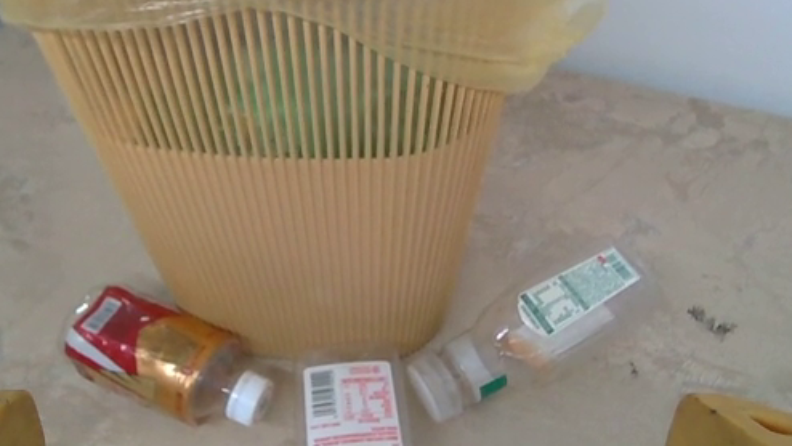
Which should a helper touch first if told to work through the objects from right to left in this photo, the green-labelled bottle at pixel <552, 312> or the red-labelled bottle at pixel <161, 356>?
Answer: The green-labelled bottle
From the camera's view, is it untrue that the red-labelled bottle at pixel <161, 356> is not to the left of the green-labelled bottle at pixel <552, 312>?
Answer: Yes
